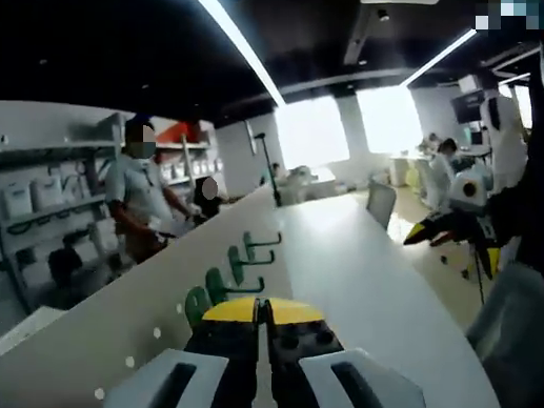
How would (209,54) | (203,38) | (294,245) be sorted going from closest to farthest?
(294,245) < (203,38) < (209,54)

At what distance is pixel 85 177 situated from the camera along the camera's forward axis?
2016mm

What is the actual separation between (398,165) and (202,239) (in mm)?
5765

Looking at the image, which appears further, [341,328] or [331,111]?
[331,111]

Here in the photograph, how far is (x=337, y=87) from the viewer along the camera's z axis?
4920 millimetres

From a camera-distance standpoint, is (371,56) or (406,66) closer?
(371,56)

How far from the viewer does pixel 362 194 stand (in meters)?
5.34

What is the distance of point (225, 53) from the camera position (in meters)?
2.68

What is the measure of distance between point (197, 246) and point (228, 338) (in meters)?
0.10

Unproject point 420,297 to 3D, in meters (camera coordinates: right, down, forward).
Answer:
(0.401, 0.253, 0.466)

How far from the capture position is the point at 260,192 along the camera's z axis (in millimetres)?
375

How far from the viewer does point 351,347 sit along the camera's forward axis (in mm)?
393

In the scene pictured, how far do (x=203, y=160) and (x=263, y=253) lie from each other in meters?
4.26

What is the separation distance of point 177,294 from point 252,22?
3095 mm

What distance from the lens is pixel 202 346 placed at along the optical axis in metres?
0.06

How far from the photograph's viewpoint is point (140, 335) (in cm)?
8.4

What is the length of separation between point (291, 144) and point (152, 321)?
5.46 m

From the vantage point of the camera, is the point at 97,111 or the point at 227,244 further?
the point at 97,111

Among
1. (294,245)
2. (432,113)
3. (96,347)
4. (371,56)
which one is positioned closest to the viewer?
(96,347)

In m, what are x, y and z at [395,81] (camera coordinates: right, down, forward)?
(3.318, -3.155, 4.599)

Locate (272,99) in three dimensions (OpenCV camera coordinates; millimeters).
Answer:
(25, -2518, 4988)

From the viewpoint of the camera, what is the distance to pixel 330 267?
2.577 ft

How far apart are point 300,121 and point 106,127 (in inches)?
170.27
